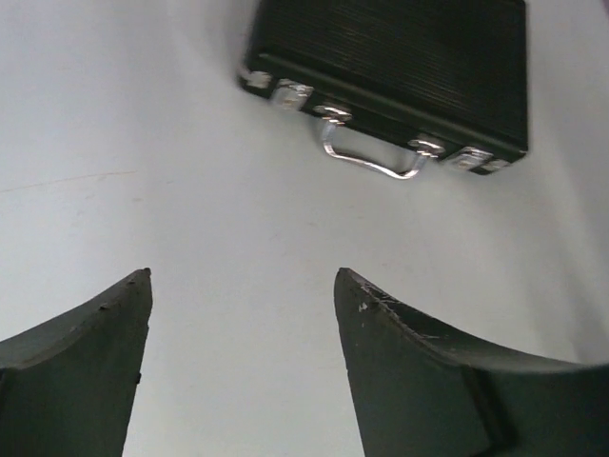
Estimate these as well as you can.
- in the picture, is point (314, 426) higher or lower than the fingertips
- lower
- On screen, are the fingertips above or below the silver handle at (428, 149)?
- below
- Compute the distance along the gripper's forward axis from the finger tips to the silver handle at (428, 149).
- 0.243 meters
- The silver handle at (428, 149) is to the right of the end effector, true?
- yes
